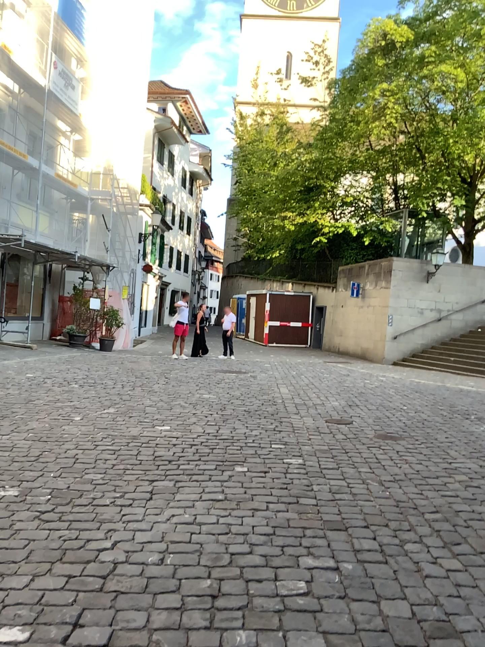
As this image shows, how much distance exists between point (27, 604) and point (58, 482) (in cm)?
159

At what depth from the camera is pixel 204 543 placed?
2.92 metres

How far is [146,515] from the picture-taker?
10.8 ft

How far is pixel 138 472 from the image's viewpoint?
414 centimetres

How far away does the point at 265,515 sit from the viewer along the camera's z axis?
3.37 meters

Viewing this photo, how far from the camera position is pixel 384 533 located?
10.5ft

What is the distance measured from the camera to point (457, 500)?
385cm

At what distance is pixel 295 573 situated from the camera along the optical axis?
8.64ft

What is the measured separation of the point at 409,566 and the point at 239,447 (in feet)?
7.73

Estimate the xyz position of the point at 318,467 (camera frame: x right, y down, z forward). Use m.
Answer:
(0.64, 1.26, 4.47)

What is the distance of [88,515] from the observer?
3.24 metres

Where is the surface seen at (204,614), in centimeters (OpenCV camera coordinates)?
(-15, 124, 225)

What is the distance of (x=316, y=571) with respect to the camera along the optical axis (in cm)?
267

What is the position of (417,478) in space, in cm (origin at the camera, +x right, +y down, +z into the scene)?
(141, 130, 434)
